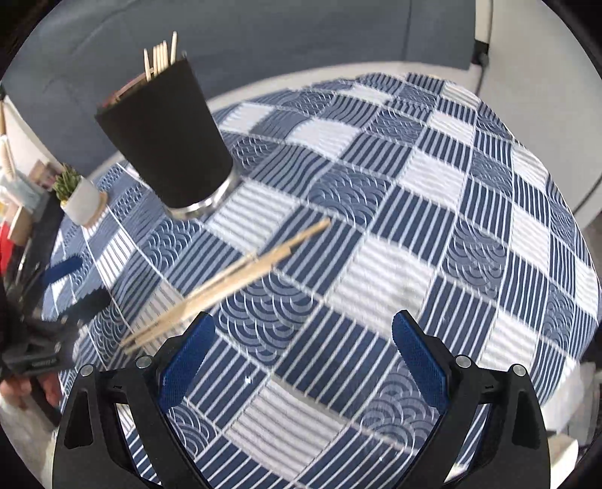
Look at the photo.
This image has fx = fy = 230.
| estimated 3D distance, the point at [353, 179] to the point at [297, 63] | 0.35 metres. |
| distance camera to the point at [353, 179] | 0.24 metres. |
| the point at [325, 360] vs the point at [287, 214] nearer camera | The point at [325, 360]. |
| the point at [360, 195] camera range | 0.22 metres. |
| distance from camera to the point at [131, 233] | 0.26 metres. |
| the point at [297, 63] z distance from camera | 0.37 metres. |
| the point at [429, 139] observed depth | 0.25 metres. |
